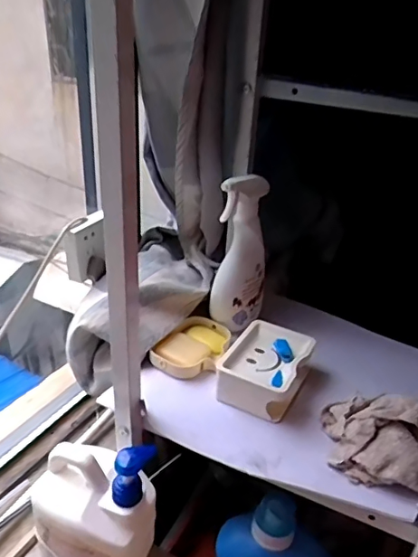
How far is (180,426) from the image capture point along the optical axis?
64.6cm

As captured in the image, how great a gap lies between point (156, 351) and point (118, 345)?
0.157 meters

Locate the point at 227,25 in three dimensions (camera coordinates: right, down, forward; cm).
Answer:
(2.4, -32.6, 67.5)

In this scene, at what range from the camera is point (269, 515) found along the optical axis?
2.298ft

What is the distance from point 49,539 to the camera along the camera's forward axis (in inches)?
24.60

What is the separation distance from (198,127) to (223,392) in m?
0.370

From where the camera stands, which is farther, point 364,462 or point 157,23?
point 157,23

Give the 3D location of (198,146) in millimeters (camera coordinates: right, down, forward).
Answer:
(-15, -190, 745)

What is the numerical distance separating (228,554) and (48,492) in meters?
0.292

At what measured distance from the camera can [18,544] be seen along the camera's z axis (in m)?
0.713

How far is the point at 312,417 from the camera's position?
0.678 m

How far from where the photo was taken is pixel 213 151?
754mm

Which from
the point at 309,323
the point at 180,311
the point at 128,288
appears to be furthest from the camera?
the point at 309,323

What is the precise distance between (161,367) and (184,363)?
3.3 cm

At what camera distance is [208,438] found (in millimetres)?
625

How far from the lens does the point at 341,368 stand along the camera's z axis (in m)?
0.900

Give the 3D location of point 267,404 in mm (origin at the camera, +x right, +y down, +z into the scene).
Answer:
(75, 163, 656)

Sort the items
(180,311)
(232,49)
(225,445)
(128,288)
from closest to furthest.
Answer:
(128,288) < (225,445) < (232,49) < (180,311)

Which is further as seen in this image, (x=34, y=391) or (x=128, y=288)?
(x=34, y=391)

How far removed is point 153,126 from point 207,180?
131 mm

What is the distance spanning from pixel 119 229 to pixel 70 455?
294 millimetres

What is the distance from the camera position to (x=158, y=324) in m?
0.763

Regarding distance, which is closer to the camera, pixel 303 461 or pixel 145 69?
pixel 303 461
